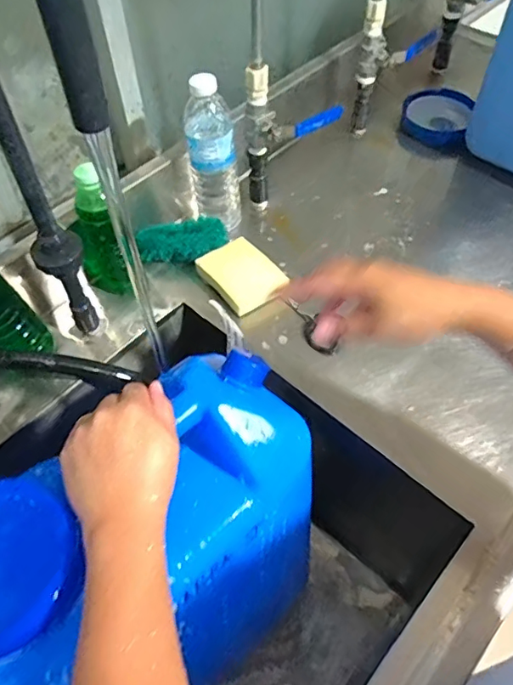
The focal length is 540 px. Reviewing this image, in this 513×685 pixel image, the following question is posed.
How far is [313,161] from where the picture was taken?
0.86m

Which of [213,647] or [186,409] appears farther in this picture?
[213,647]

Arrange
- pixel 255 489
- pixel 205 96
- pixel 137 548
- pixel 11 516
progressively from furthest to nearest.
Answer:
pixel 205 96 > pixel 255 489 > pixel 11 516 > pixel 137 548

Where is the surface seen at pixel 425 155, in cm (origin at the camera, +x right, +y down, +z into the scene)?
(27.2, -30.0, 86.7)

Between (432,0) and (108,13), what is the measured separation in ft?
2.01

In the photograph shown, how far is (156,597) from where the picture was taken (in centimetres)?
33.0

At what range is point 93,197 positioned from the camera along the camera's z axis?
599 mm

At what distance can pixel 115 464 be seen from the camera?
14.39 inches

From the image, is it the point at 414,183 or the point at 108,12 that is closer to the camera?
the point at 108,12

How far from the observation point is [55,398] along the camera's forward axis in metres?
0.63

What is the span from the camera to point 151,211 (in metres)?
0.86

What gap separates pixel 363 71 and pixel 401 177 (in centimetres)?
16.7

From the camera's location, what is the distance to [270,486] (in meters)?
0.46

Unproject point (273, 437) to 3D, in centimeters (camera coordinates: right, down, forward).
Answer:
(1.4, 8.0, 45.3)

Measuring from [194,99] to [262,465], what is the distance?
0.44 m

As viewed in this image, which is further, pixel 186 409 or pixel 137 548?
pixel 186 409

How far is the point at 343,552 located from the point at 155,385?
1.822 feet

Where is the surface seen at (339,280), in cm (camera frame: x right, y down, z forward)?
(6.8, -5.1, 44.2)

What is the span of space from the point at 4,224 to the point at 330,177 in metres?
0.49

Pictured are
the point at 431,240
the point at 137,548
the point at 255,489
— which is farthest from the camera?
the point at 431,240

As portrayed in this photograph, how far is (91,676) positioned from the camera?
28.7 centimetres

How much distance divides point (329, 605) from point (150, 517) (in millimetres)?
562

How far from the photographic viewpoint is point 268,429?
45.4cm
